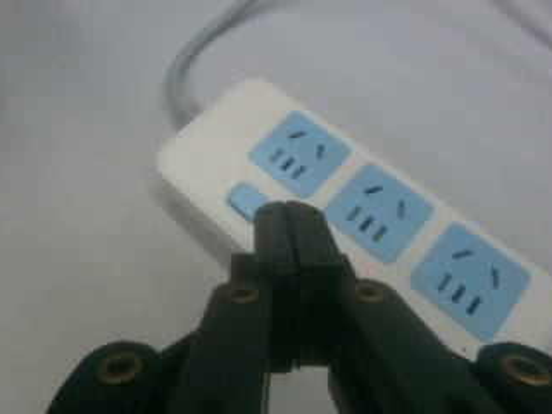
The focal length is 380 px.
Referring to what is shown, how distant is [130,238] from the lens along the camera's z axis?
18.1 centimetres

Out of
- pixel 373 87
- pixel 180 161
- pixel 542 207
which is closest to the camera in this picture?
pixel 180 161

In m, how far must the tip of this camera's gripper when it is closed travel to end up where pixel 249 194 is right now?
0.049

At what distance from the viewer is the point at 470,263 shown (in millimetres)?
149

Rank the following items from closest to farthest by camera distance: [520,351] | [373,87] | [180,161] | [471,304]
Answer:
[520,351], [471,304], [180,161], [373,87]

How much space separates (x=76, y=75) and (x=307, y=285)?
21.7cm

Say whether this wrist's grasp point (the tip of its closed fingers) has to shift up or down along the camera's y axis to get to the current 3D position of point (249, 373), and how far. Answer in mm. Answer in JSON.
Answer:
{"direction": "down", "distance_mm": 17}

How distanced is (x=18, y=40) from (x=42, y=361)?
20.5 centimetres

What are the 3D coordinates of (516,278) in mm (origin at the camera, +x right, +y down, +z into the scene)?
(90, 27, 147)

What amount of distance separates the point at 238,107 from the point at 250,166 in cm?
3.3

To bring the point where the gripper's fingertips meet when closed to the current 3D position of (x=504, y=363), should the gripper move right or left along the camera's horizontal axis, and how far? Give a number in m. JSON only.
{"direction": "right", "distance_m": 0.032}

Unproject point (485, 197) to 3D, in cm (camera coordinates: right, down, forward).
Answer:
(10.4, -0.5, 19.4)

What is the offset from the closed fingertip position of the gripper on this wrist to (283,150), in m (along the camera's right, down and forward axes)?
(0.002, -0.032, 0.056)

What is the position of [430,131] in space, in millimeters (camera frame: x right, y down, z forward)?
(84, -41, 210)

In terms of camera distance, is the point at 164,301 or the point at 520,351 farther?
the point at 164,301

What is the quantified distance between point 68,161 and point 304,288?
0.574ft

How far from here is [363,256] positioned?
0.149m

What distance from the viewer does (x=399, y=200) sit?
0.159 meters

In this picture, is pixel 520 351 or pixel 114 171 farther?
pixel 114 171

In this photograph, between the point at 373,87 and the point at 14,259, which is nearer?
the point at 14,259

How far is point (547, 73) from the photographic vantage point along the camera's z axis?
8.96 inches

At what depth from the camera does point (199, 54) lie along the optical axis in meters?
0.231

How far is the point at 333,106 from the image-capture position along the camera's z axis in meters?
0.216

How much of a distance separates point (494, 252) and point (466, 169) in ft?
0.207

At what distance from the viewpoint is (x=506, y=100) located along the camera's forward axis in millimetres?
219

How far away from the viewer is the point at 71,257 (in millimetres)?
177

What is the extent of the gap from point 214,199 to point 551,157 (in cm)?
17.6
